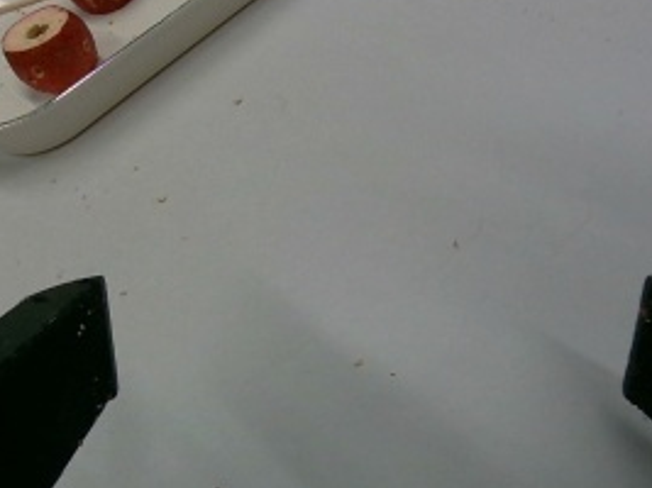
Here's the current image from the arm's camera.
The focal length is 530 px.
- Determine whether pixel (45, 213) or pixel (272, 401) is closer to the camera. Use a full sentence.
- In this photo, of pixel (45, 213) and pixel (272, 401), the one closer to the camera is pixel (272, 401).
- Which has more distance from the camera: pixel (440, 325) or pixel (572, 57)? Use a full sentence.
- Between pixel (440, 325) and pixel (572, 57), the one that lies farther from the camera is pixel (572, 57).
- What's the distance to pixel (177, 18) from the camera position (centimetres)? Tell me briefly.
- The range from the camera to pixel (177, 18) is 18.4 cm.
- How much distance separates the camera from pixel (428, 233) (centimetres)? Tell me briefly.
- The z-distance from the camera to pixel (428, 233) is 13.6 cm.
